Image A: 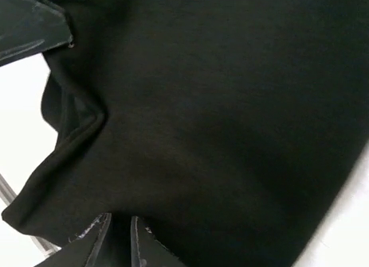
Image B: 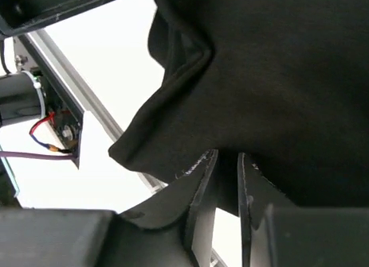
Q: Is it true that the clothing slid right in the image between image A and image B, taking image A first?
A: yes
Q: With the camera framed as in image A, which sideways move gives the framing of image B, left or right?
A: left
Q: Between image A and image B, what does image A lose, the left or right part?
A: left
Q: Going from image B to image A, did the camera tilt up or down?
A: up
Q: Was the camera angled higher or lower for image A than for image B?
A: higher
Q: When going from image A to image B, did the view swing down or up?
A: down
